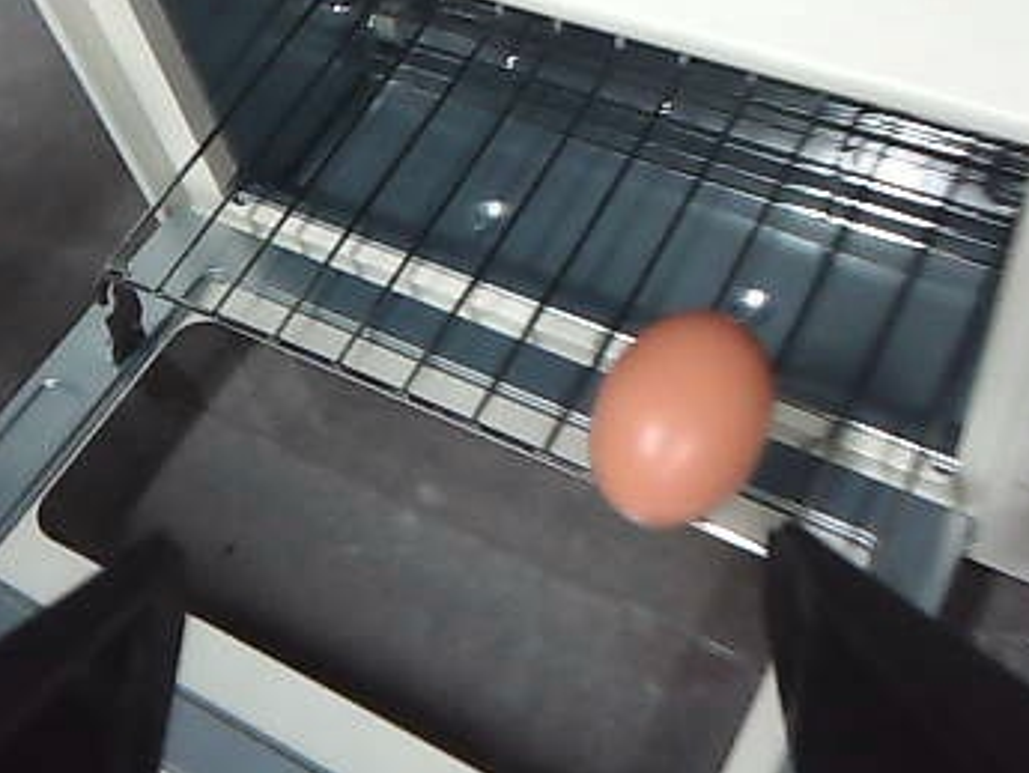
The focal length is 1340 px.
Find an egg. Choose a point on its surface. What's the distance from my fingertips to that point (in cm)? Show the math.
Where the fingertips would meet: at (482, 572), depth: about 12.3 cm
Egg: at (681, 416), depth: about 34.7 cm
Forward = object depth - fingertip depth = 34.7 - 12.3 = 22.4 cm
Right of the fingertips: about 5.3 cm
Down from the fingertips: about 1.3 cm
Total distance = sqrt(forward^2 + right^2 + down^2) = sqrt(22.4^2 + 5.3^2 + 1.3^2) = 23.1 cm
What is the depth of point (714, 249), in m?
0.477
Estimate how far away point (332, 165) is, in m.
0.517
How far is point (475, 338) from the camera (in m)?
0.436
